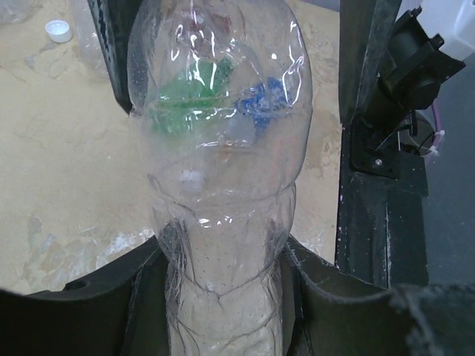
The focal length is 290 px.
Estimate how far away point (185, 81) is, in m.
0.07
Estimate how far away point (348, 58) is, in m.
0.09
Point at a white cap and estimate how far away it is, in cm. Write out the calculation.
Pixel: (58, 29)
Opposite edges: (46, 31), (70, 31)
Apparent span = 70 - 46 = 24 px
Physical span ≈ 3.3 cm
Depth = focal length × physical span / apparent span = 290 × 3.3 / 24 = 39.9 cm
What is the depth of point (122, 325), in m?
0.07
